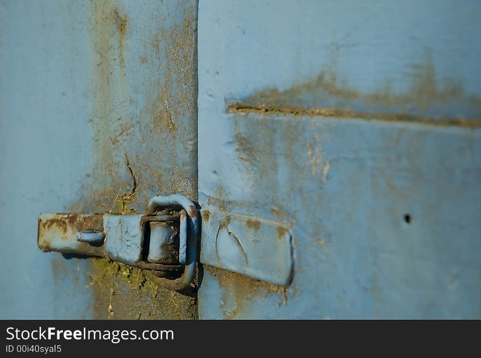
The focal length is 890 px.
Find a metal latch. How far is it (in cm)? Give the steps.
Location: (133, 239)
Endpoints: (39, 230), (196, 244)
Apparent span = √((196 - 39)² + (244 - 230)²) = 158 px
Physical span ≈ 12.0 cm
Distance from the camera = focal length × physical span / apparent span = 890 × 12.0 / 158 = 67.6 cm
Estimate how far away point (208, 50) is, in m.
0.651
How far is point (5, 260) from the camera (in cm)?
80.9
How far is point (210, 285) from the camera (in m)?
0.659
